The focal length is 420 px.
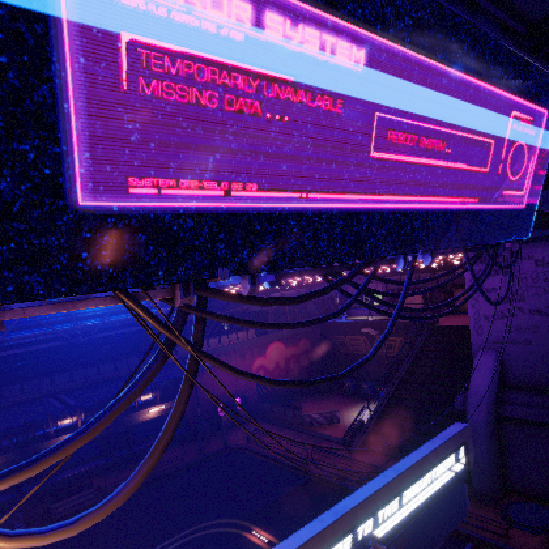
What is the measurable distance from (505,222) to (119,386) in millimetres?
20972

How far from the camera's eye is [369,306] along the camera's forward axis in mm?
9956

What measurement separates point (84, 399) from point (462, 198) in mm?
20535

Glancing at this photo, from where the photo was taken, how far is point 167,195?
504 centimetres

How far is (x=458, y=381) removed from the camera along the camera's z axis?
23587 mm

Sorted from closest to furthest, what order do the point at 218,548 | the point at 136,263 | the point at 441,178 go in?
the point at 136,263 → the point at 441,178 → the point at 218,548

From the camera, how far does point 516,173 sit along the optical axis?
36.3 feet

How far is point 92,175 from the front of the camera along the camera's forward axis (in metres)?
4.49

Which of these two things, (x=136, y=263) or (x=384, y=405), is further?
(x=384, y=405)

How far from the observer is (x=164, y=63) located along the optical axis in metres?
4.72

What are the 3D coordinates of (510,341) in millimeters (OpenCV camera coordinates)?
(9975, 2882, 16971)

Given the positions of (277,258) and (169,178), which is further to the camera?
(277,258)

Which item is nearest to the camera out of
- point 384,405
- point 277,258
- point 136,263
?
point 136,263

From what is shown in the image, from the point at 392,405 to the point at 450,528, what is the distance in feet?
61.8

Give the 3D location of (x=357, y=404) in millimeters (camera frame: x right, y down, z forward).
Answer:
(6420, 10090, 31106)

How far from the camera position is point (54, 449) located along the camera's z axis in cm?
503

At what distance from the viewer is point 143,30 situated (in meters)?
4.53

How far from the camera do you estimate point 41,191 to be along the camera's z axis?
4.22 m

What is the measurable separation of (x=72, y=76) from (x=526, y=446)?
19542 mm

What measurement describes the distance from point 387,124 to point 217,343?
26.2 meters

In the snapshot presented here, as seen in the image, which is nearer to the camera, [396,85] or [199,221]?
[199,221]

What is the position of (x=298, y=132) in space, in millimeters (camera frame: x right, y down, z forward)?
(356, -1963, 6081)

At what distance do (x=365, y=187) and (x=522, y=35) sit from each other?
249 inches
